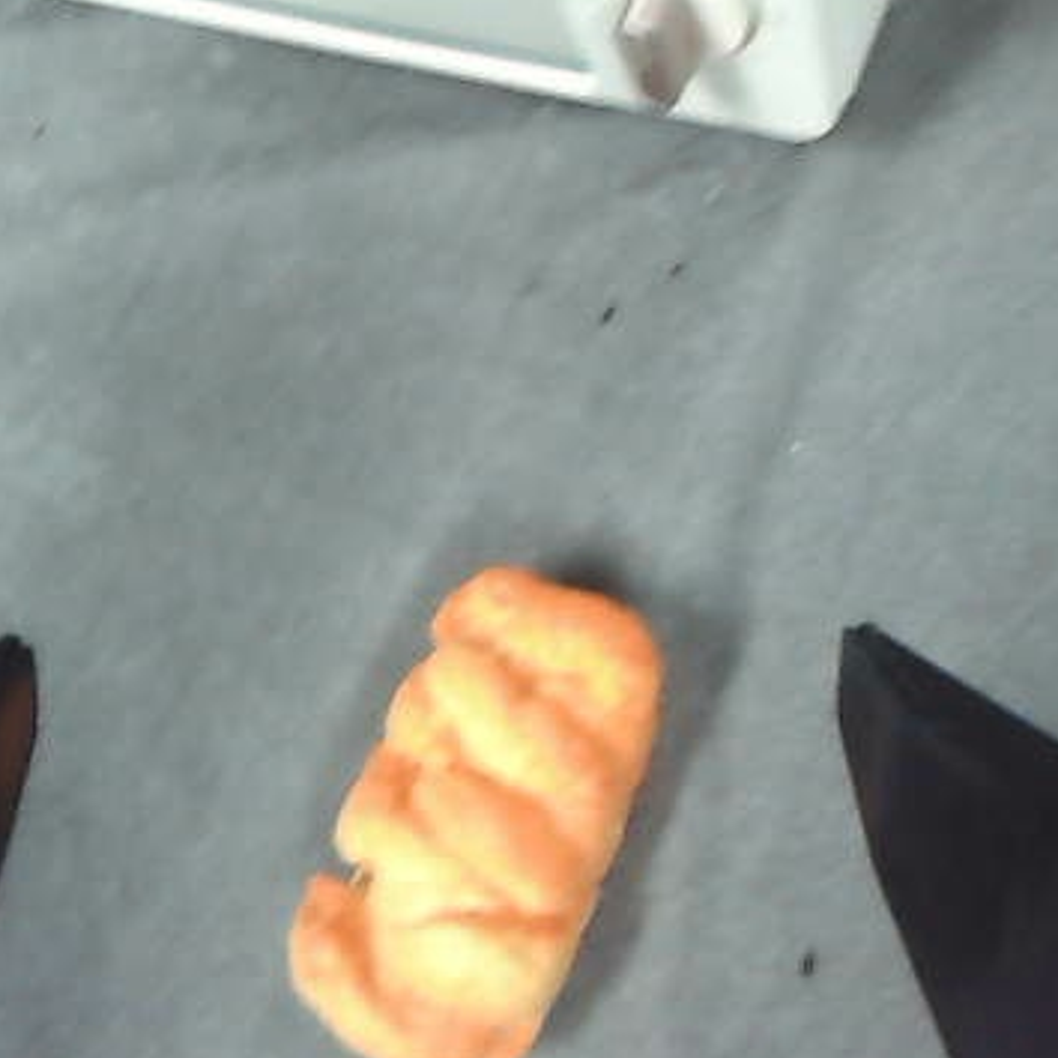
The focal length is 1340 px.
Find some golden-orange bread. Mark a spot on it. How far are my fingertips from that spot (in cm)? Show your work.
Where the fingertips would meet: pixel (446, 675), depth: about 12.3 cm
Golden-orange bread: pixel (482, 820), depth: about 28.2 cm
Forward = object depth - fingertip depth = 28.2 - 12.3 = 15.9 cm
Right of the fingertips: about 0.9 cm
Down from the fingertips: about 6.9 cm
Distance = sqrt(forward^2 + right^2 + down^2) = sqrt(15.9^2 + 0.9^2 + 6.9^2) = 17.4 cm
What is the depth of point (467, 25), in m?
0.363
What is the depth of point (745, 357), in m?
0.348
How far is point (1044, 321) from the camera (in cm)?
32.8
